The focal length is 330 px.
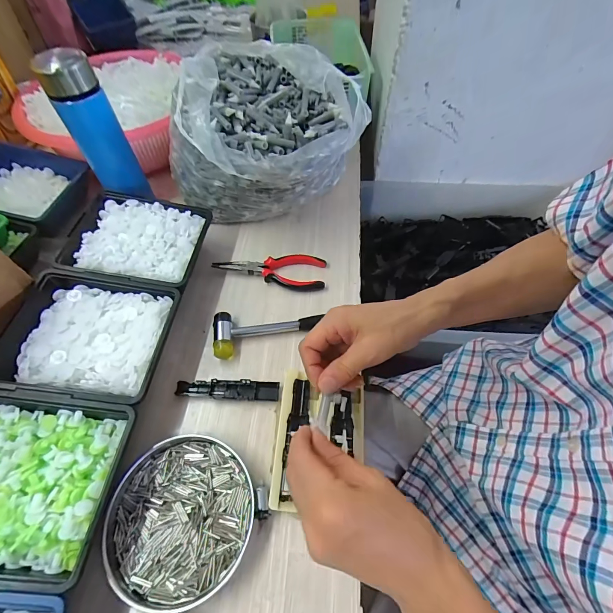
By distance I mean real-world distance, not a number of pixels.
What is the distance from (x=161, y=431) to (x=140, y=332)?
0.379ft

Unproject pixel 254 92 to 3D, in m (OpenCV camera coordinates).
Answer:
(-0.074, -0.305, 0.474)

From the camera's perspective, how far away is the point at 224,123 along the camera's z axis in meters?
0.438

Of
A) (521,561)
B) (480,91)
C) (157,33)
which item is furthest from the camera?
(157,33)

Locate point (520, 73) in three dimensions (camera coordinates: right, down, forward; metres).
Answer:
(0.337, -0.366, 0.524)

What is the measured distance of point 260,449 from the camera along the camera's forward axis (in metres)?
0.360

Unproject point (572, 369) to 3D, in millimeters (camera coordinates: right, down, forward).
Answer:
(231, 54, 290)

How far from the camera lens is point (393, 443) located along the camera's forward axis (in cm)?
43.0

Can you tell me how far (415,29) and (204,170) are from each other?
0.397 meters

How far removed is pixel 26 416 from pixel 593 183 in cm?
59.2

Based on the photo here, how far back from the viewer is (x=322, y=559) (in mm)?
221

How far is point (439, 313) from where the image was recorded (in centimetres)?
31.3

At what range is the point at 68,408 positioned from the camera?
0.327m

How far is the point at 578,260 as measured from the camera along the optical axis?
31.2cm

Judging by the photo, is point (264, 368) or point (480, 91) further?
point (480, 91)

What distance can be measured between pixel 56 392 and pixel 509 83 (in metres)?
0.756

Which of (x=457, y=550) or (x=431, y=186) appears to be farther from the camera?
(x=431, y=186)

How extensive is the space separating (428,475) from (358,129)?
0.477 meters

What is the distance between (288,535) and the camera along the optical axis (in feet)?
1.038

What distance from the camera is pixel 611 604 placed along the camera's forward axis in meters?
0.208

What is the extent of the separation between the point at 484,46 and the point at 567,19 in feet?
0.337

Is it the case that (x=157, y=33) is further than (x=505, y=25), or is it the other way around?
(x=157, y=33)

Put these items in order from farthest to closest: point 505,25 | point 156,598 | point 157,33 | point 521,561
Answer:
1. point 157,33
2. point 505,25
3. point 521,561
4. point 156,598
